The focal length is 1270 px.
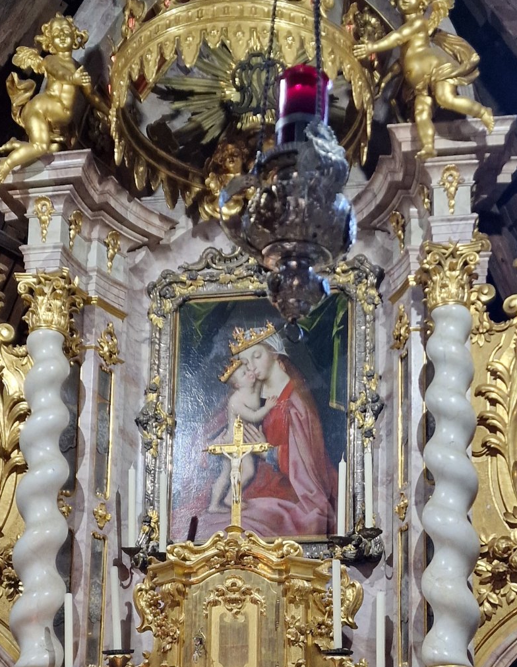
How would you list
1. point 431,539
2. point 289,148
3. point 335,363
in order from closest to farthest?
point 289,148, point 431,539, point 335,363

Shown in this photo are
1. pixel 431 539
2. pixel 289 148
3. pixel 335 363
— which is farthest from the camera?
pixel 335 363

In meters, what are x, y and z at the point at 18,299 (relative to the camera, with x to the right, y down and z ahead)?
(-1.69, -0.23, 8.93)

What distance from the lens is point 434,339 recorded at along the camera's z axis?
6.88 m

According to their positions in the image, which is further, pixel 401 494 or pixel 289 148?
pixel 401 494

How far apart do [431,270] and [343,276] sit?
0.91 metres

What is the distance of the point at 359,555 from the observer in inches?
276

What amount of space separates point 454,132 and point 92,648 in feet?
11.7

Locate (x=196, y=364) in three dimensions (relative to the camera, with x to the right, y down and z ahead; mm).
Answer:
(-379, 191, 7785)

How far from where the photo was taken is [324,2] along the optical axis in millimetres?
7533

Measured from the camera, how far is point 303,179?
15.0 ft

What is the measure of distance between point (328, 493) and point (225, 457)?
26.0 inches

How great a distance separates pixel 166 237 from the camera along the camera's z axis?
824cm

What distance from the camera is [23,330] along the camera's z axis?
903 centimetres

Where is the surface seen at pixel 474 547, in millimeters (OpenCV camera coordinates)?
(1093, 1080, 6359)

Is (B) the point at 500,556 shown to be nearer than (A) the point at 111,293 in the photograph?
Yes

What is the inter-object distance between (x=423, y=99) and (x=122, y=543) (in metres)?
3.05

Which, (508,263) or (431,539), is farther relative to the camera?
(508,263)

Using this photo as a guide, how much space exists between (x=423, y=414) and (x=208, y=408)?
4.48 feet

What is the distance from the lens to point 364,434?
24.2 feet

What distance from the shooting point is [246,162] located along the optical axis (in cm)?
807

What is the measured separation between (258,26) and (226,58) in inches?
21.5

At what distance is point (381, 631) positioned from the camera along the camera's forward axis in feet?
20.6
